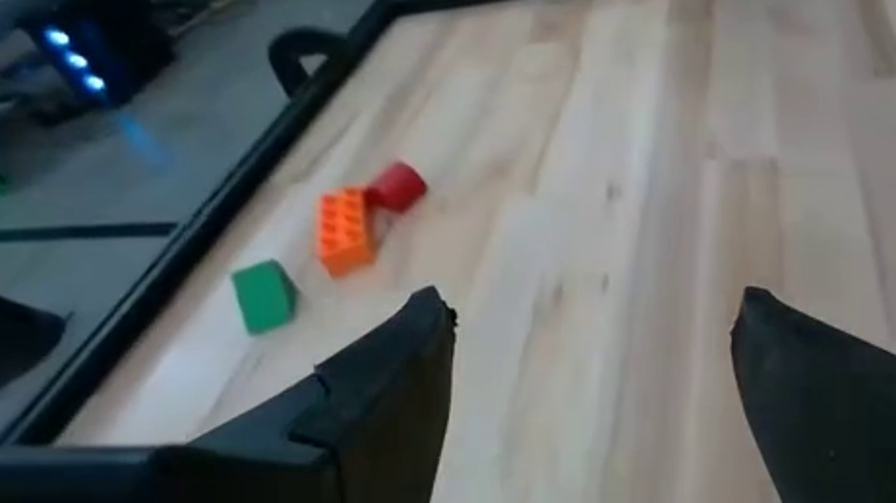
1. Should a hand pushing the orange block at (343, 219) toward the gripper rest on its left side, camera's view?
yes
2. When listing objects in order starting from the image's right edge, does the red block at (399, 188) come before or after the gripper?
after
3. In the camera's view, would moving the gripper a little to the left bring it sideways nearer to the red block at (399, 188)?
yes
